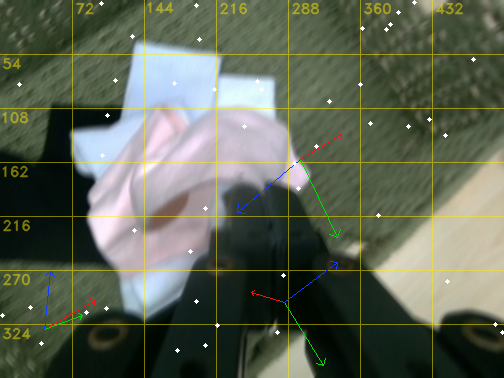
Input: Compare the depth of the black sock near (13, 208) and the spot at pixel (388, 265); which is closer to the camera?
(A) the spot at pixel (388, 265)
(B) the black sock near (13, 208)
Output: (B)
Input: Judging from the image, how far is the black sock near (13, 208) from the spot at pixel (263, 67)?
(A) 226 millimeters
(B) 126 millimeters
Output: (A)
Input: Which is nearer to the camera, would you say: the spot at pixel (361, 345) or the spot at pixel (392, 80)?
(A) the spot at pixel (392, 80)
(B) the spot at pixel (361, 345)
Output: (B)
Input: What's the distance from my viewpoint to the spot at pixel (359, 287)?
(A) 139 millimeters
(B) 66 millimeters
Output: (B)
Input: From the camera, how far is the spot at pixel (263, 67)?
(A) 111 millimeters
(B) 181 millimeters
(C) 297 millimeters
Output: (C)
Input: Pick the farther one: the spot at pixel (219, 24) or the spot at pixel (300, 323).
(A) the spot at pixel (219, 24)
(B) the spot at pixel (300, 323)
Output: (A)
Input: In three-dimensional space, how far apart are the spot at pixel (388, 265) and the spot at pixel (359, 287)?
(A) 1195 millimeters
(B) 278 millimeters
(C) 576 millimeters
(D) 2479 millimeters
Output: (B)
